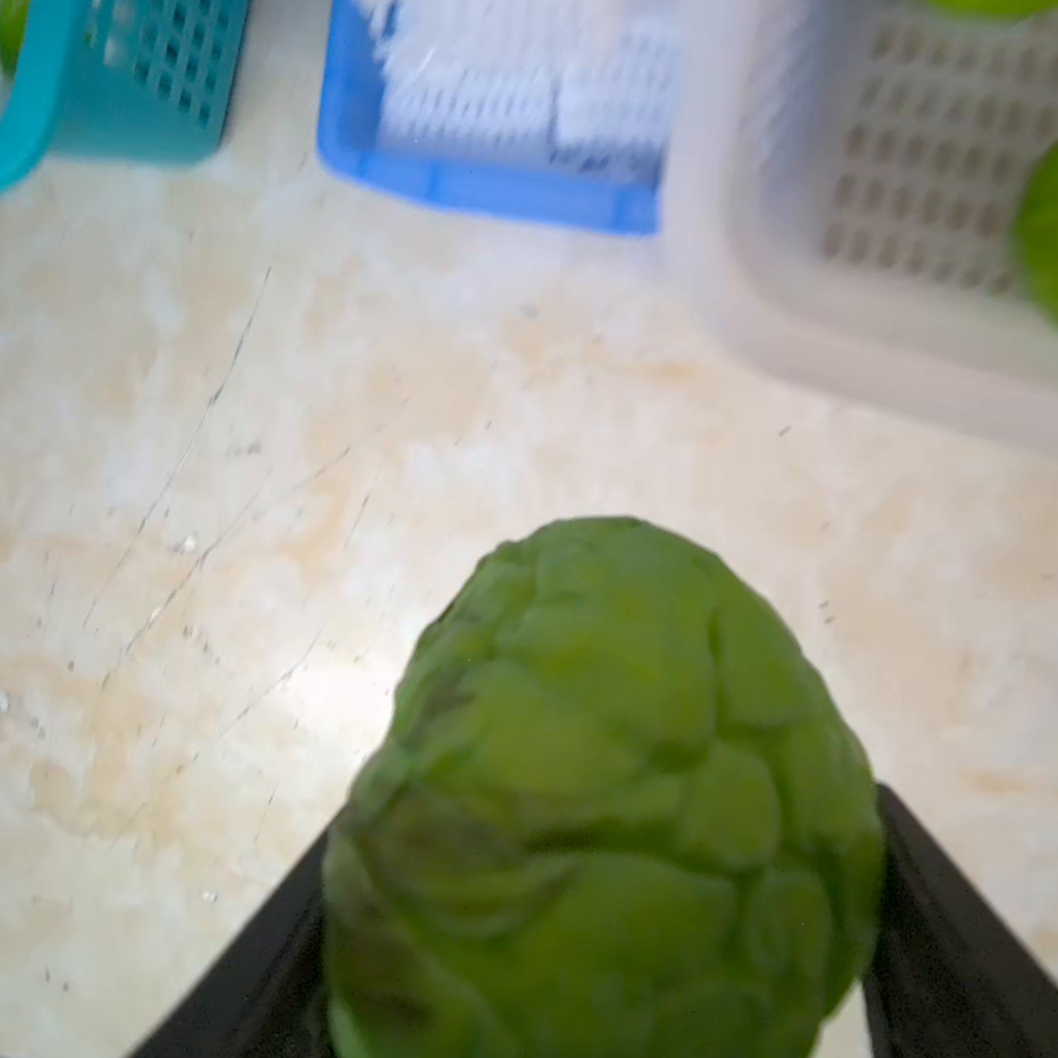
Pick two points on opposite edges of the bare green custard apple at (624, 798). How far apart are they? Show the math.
True span ≈ 5.7 cm
Edges: (347, 798), (877, 798)
Span in pixels = 877 − 347 = 530 px
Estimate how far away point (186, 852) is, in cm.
30.3
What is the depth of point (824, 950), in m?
0.071
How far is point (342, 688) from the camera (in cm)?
28.8
